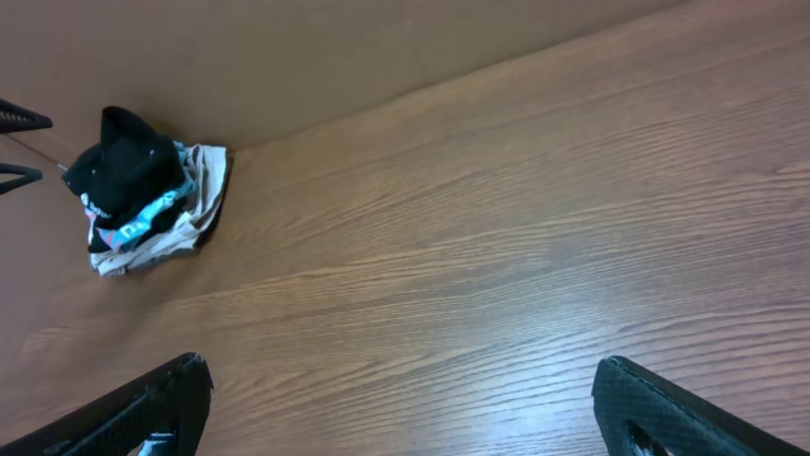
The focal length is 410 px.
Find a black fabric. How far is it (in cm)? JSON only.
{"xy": [124, 171], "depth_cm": 75.0}
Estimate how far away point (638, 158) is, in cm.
57.2
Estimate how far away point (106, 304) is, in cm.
83.4
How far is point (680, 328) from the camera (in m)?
0.441
